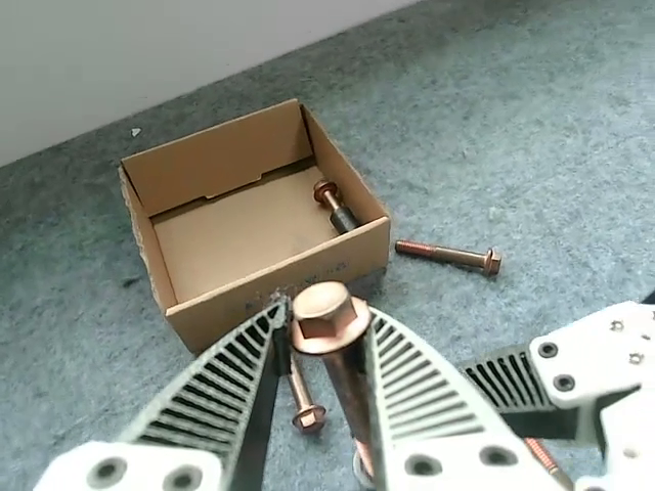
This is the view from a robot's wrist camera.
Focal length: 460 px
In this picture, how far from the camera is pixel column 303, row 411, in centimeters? 26.7 cm from the camera.
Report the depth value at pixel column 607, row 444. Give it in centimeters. Roughly 10.6 cm from the viewpoint.
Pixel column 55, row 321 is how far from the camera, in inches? Depth: 13.2 in.
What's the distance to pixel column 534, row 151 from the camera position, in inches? Close to 15.7 in.
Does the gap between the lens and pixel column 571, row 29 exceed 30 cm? Yes.
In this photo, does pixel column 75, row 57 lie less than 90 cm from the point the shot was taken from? Yes.
